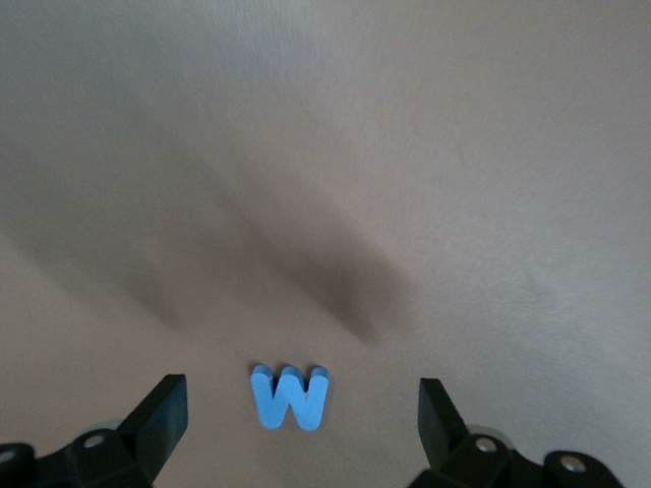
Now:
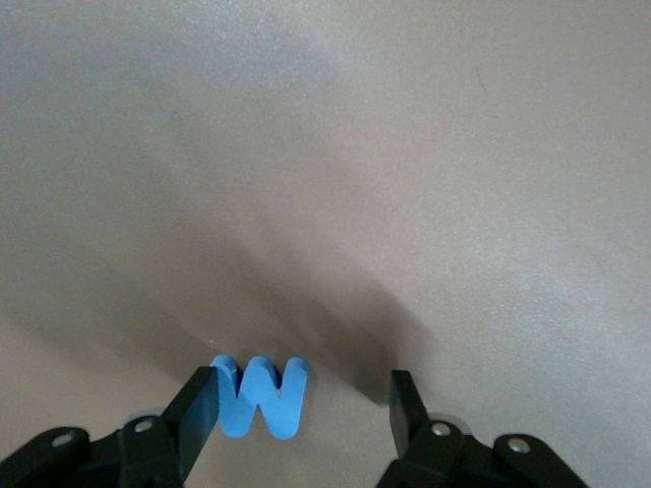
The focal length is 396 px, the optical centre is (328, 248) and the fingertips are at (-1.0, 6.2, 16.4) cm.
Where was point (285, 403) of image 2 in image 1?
[310, 402]
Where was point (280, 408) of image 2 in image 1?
[306, 406]
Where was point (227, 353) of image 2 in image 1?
[264, 363]
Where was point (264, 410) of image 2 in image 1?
[294, 407]
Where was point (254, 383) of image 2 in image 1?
[287, 387]
